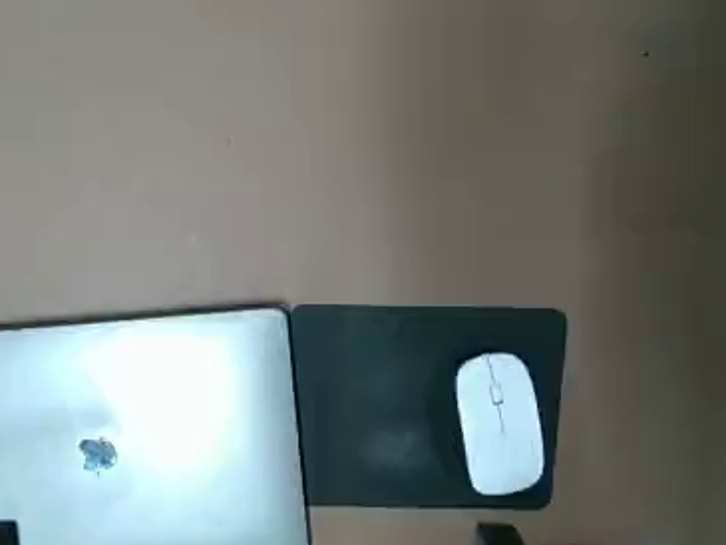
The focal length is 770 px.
Estimate how far from the lens the point at (536, 444) is.
(1) 12.2 cm
(2) 5.6 cm
(3) 26.7 cm
(4) 58.5 cm
Answer: (4)
What depth would a depth sensor at the camera report for the point at (476, 187)?
(1) 110.3 cm
(2) 406.4 cm
(3) 57.4 cm
(4) 211.7 cm
Answer: (3)
Range to the point at (307, 520)?
(1) 60.8 cm
(2) 36.4 cm
Answer: (1)
Depth of the point at (363, 410) from the viewer?
(1) 351.2 cm
(2) 107.9 cm
(3) 59.8 cm
(4) 194.6 cm
Answer: (3)
